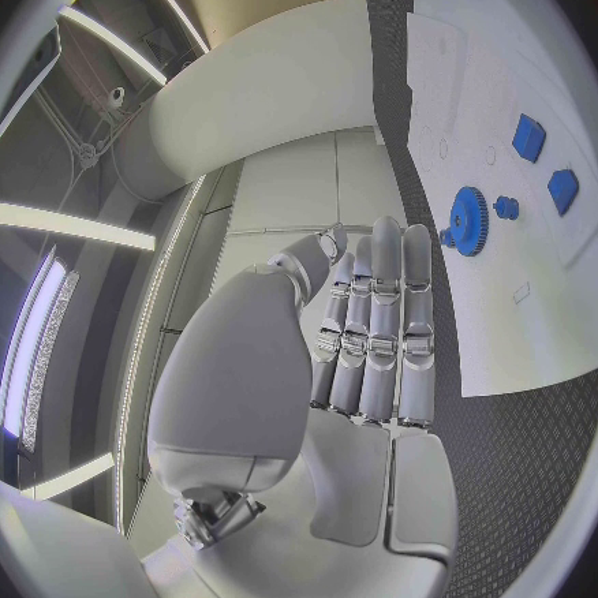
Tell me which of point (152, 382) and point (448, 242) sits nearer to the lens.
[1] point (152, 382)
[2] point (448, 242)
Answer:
[2] point (448, 242)
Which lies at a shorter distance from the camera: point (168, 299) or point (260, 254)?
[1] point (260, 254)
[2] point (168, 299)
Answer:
[1] point (260, 254)
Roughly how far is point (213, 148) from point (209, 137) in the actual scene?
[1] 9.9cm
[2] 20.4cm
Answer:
[1] 9.9cm
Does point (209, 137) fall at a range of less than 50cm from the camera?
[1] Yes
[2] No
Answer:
[2] No
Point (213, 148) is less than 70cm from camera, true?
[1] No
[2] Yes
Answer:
[1] No
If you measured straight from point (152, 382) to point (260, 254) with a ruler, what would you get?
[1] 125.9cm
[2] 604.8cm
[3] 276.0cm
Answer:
[1] 125.9cm
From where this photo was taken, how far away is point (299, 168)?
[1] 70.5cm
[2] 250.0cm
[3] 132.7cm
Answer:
[3] 132.7cm
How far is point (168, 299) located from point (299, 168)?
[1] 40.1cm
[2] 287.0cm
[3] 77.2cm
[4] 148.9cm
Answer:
[4] 148.9cm
